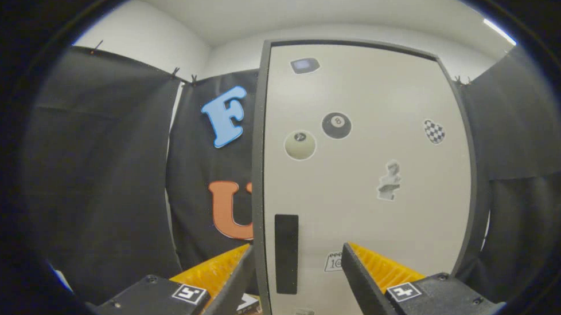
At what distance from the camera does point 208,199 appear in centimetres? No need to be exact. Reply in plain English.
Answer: About 97 centimeters from the camera.
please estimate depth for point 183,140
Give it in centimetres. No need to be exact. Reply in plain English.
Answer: It's about 105 centimeters away.
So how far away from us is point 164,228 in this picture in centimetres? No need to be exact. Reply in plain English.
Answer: 89 centimeters.
